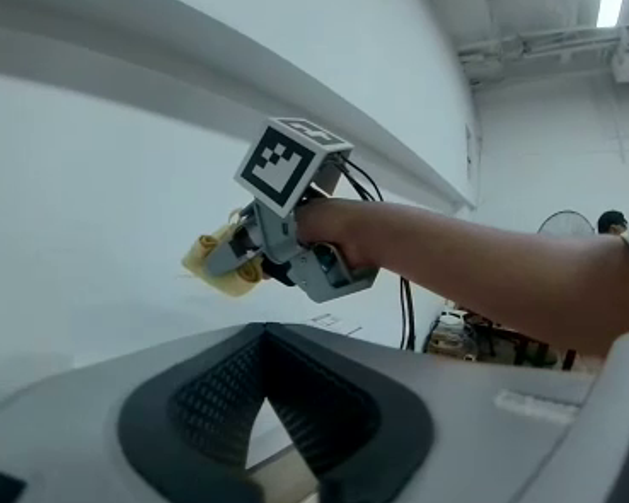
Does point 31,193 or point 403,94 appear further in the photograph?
point 403,94

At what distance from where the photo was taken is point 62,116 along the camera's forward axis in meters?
0.273

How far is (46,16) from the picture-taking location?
0.594ft

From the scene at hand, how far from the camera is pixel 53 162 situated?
282 millimetres

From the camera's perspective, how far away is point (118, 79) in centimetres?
33.0

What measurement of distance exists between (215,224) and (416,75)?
3.759 feet

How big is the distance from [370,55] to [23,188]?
0.998 metres

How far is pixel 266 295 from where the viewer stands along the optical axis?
2.353ft

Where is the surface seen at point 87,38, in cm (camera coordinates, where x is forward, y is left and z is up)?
(25.8, 41.5, 39.6)

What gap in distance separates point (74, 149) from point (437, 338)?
2705 mm

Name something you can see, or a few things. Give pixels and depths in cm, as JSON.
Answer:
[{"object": "cloth", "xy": [224, 282], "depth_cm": 27.6}]

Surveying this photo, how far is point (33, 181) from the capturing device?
262 millimetres

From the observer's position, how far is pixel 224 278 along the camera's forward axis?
0.896ft

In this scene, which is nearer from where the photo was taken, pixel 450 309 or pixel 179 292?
pixel 179 292

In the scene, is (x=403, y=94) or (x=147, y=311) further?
(x=403, y=94)

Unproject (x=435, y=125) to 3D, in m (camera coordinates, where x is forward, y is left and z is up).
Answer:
(1.246, -0.669, 0.636)

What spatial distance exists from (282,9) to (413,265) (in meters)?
0.596

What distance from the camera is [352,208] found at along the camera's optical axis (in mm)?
223
